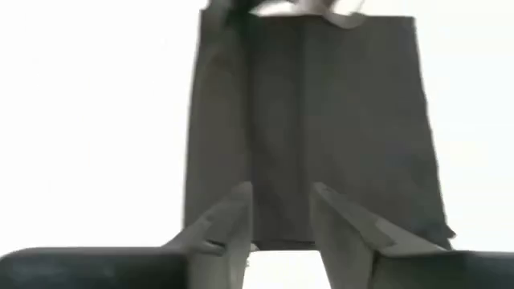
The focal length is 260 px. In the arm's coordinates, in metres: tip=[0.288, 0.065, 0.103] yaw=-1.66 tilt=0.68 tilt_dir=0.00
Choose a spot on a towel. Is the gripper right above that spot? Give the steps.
Towel: pixel (312, 120)
Spot straight below the gripper: (281, 209)
Offset right in the picture ≈ 0.029 m
Offset up in the picture ≈ 0.077 m
Picture right, in the arm's axes = (cos(yaw), sin(yaw)) = (cos(-1.66), sin(-1.66)) = (-0.089, -0.996)
Picture up, in the arm's axes = (-sin(yaw), cos(yaw)) = (0.996, -0.089)
Move = offset right × picture right + offset up × picture up = 0.029 × (-0.089, -0.996) + 0.077 × (0.996, -0.089) = (0.074, -0.036) m
Target = tip + move = (0.288, 0.065) + (0.074, -0.036) = (0.362, 0.029) m
Distance to move = √(0.074² + (-0.036)²) = 0.082 m
Lined up (within 0.02 m)? 0.082 ≥ 0.02, so no
